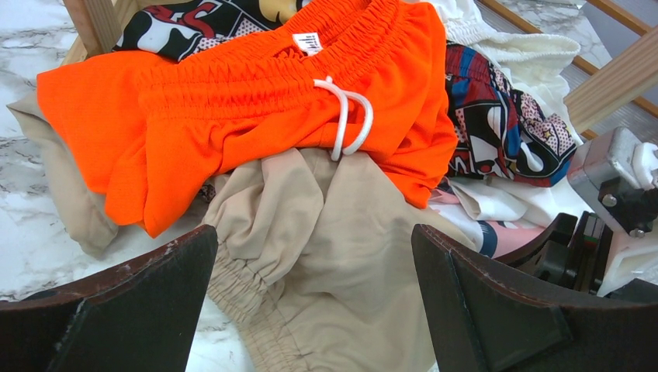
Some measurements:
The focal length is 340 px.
**Question:** Need depth of the orange garment @ <233, 116> from the camera.
**Answer:** It's roughly 27.0 centimeters from the lens.

**Question:** Need depth of pixel <470, 131> from the camera.
**Answer:** It's roughly 34.8 centimeters from the lens.

**Question:** Need depth of pixel <212, 83> from the camera.
**Answer:** It's roughly 26.3 centimeters from the lens.

**Question:** Need depth of pixel <84, 322> from the camera.
**Answer:** It's roughly 6.8 centimeters from the lens.

**Question:** Need depth of pixel <540, 247> from the camera.
**Answer:** It's roughly 21.3 centimeters from the lens.

**Question:** Need depth of pixel <458, 16> from the camera.
**Answer:** It's roughly 38.8 centimeters from the lens.

**Question:** What's the camera depth reading for pixel <458, 29>?
**Answer:** Approximately 38.2 centimeters.

**Question:** Does pixel <244, 287> sit beyond the 10 centimeters mark from the camera? Answer yes or no.
**Answer:** Yes.

